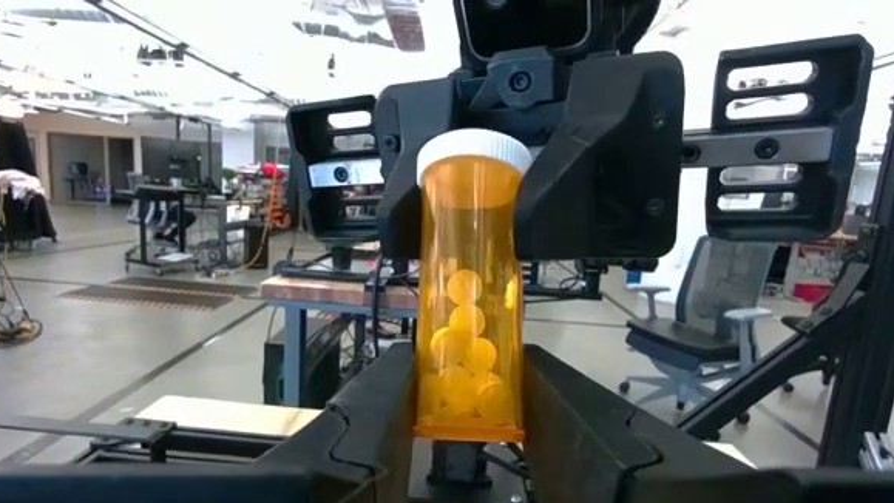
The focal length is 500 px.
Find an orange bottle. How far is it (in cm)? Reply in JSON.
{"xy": [474, 161], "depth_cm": 11.0}
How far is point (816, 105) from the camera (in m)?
0.161
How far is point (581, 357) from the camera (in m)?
3.448
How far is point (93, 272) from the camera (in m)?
4.869
